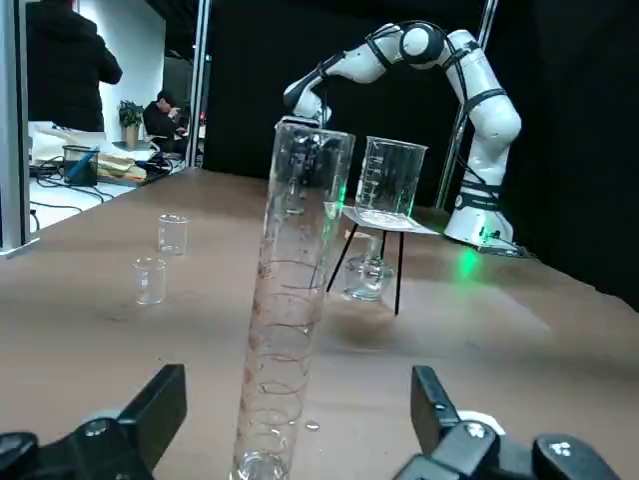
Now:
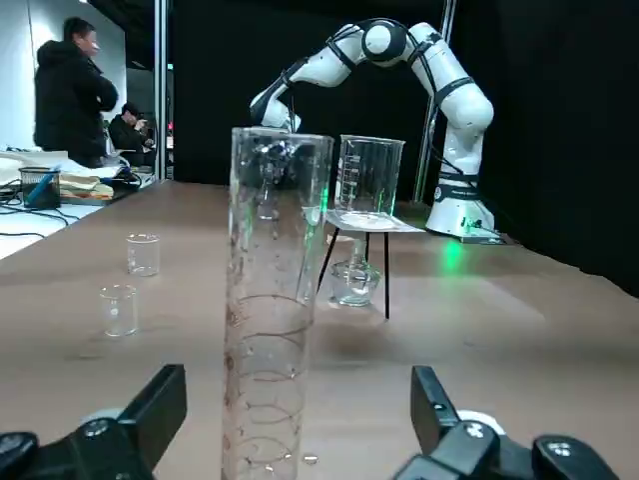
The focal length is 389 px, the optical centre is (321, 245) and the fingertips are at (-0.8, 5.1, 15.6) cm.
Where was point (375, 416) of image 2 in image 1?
[376, 398]
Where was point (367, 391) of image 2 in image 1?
[371, 376]
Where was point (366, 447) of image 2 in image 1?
[366, 424]
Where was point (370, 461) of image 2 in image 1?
[367, 435]
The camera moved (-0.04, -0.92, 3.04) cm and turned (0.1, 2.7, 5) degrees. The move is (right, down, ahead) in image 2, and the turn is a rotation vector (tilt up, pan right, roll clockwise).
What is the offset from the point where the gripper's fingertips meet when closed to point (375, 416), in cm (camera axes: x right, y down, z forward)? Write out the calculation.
Match in image 1: (376, 398)
Lens distortion: small
Without the rotation = (376, 398) rotated by (-0.1, -2.7, -5) degrees = (371, 393)
Parallax in y = 393 − 416 = -23 px
Pixels from centre = 393 − 245 = 148 px
Depth = (focal length × move down − pixels from centre × move ahead) / parallax = (389 × (-0.92) − 148 × 3.04) / (-23) = (-357.88 − 449.92) / (-23) = -807.8 / (-23) = 35.1 cm
Right of the camera = (x − centre x) × depth / focal length = (375 − 321) × 35.1 / 389 = 4.9 cm
Down from the camera = (y − centre y) × depth / focal length = (416 − 245) × 35.1 / 389 = 15.4 cm
Offset = (right, down, depth) − fingertips = (4.9, 15.4, 35.1) − (-0.8, 5.1, 15.6) = (5.7, 10.3, 19.5) cm
Would closing now pinch that exact spot? no
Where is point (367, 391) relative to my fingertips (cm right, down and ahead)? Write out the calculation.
Match in image 1: (371, 376)
Lens distortion: small
Without the rotation = (371, 376) rotated by (-0.1, -2.7, -5) degrees = (364, 372)
Parallax in y = 372 − 391 = -19 px
Pixels from centre = 372 − 245 = 127 px
Depth = (focal length × move down − pixels from centre × move ahead) / parallax = (389 × (-0.92) − 127 × 3.04) / (-19) = (-357.88 − 386.08) / (-19) = -743.96 / (-19) = 39.2 cm
Right of the camera = (x − centre x) × depth / focal length = (367 − 321) × 39.2 / 389 = 4.6 cm
Down from the camera = (y − centre y) × depth / focal length = (391 − 245) × 39.2 / 389 = 14.7 cm
Offset = (right, down, depth) − fingertips = (4.6, 14.7, 39.2) − (-0.8, 5.1, 15.6) = (5.4, 9.6, 23.6) cm
Would closing now pinch that exact spot? no
